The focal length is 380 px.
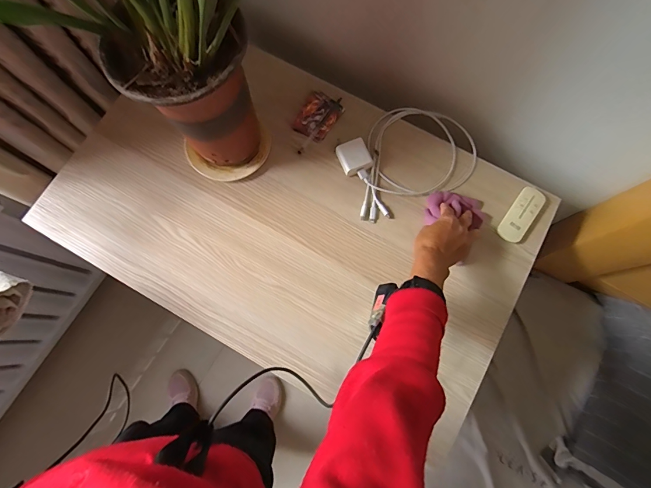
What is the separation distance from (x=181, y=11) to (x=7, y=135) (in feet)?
1.605

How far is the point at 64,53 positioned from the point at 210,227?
1.309ft

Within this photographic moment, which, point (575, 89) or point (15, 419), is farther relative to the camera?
point (15, 419)

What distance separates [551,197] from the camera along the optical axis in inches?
26.33

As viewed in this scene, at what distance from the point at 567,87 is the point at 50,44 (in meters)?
0.877

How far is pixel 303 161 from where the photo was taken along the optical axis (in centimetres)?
66.9

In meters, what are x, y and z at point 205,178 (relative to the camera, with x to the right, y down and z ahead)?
(-0.206, -0.112, 0.642)

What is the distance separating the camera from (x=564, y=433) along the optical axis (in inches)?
30.75

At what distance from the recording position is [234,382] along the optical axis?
1.241 meters

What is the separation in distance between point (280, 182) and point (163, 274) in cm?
25.1

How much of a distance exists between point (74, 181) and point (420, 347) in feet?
2.051

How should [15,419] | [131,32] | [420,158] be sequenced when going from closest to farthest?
[131,32] → [420,158] → [15,419]

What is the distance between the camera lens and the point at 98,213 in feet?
2.061

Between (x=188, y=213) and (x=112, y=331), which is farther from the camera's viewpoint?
(x=112, y=331)

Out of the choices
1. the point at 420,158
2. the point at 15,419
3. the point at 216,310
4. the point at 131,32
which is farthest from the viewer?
the point at 15,419

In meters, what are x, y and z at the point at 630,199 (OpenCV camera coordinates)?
(0.506, -0.073, 0.623)

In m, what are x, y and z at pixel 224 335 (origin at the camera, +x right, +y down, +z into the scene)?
(-0.159, 0.144, 0.594)

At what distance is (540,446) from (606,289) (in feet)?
1.201

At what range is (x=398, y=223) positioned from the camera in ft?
2.101

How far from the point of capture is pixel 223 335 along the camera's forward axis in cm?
59.3

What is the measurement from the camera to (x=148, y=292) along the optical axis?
0.625m

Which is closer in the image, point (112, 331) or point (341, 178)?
point (341, 178)

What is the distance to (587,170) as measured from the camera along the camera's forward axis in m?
0.647
